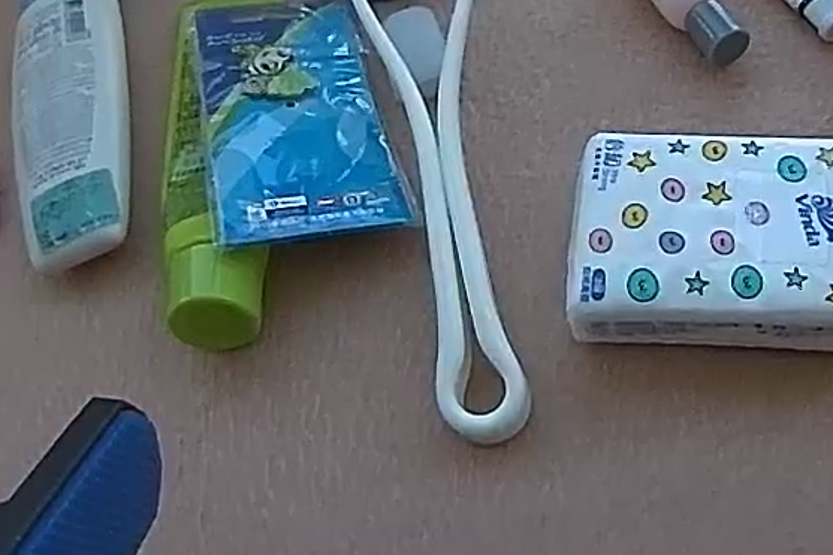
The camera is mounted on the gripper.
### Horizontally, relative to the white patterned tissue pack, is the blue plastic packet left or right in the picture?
left

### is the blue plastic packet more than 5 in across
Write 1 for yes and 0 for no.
0

